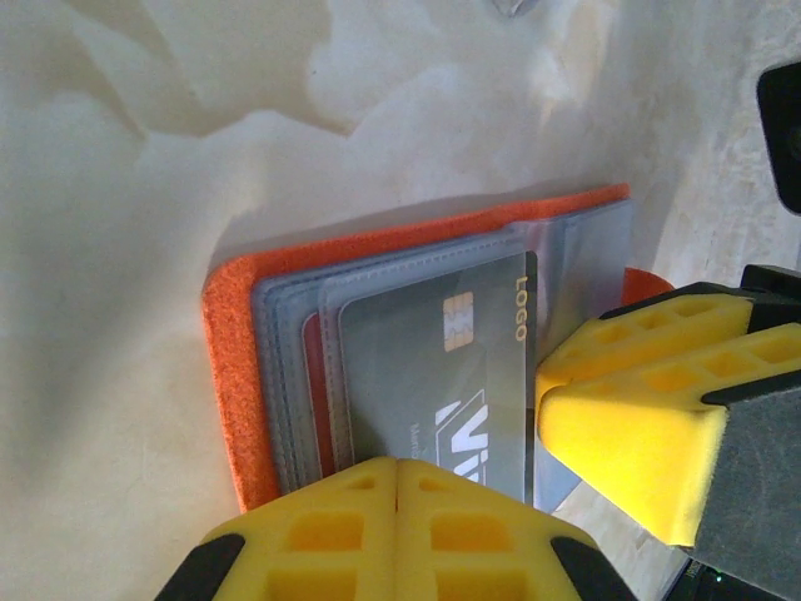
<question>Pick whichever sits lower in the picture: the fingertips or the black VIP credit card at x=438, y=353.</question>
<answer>The fingertips.</answer>
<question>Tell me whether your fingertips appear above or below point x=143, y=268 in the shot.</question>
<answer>Below.</answer>
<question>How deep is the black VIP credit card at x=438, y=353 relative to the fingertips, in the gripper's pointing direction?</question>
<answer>1.4cm.</answer>
